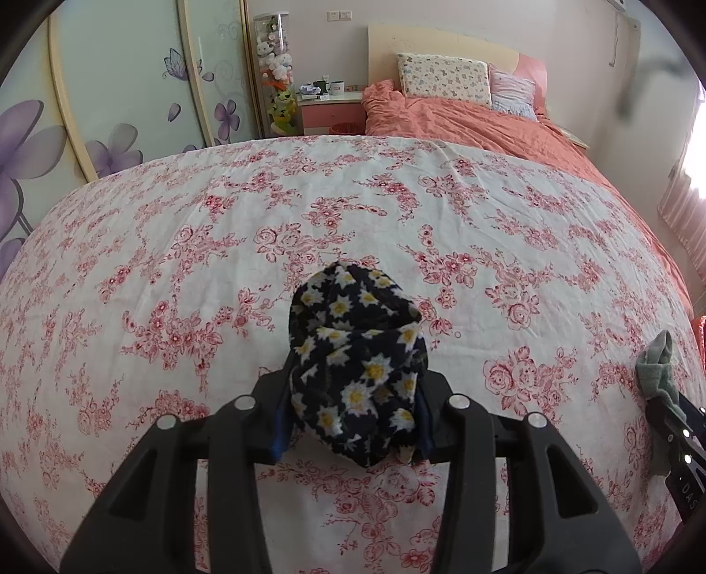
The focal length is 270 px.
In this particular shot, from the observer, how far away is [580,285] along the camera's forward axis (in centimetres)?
15.4

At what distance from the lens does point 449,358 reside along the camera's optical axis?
0.126 m

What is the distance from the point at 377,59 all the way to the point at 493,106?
0.866 m

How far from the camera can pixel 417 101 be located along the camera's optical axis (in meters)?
1.292

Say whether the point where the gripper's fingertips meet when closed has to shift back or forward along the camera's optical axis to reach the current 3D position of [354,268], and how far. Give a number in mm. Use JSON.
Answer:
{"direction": "back", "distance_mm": 33}

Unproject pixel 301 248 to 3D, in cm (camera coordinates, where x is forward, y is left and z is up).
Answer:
(17.5, 3.3, 2.6)

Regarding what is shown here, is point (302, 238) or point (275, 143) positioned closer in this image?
point (302, 238)

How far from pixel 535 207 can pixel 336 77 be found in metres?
1.996

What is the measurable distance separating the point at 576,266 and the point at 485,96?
1.915m

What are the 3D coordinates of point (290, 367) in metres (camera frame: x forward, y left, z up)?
(0.093, 0.022, -0.028)

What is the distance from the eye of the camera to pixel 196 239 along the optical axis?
0.606 feet

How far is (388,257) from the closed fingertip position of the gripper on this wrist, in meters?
0.071

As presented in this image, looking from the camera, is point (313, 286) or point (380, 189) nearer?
point (313, 286)

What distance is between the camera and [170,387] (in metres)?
0.114

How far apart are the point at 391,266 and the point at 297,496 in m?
0.135

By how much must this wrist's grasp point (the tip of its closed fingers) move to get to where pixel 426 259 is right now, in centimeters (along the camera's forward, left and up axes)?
(3.7, -4.8, 5.3)

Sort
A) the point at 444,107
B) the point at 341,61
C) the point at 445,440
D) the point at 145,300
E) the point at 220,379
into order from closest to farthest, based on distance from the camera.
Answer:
the point at 445,440, the point at 220,379, the point at 145,300, the point at 444,107, the point at 341,61

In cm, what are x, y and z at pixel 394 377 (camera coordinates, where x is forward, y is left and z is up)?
(7.6, -1.3, -2.6)

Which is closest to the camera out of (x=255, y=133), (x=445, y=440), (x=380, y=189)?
(x=445, y=440)

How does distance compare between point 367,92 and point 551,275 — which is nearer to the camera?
point 551,275

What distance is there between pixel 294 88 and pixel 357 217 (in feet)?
6.434

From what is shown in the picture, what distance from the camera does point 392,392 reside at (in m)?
0.075

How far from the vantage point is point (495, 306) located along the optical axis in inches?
5.70

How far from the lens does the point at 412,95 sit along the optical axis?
138.2 centimetres

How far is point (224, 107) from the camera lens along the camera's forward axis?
1242 millimetres

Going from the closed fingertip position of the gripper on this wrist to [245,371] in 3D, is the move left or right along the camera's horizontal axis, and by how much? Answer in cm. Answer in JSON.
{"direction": "left", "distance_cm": 5.2}

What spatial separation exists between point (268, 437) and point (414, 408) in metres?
0.045
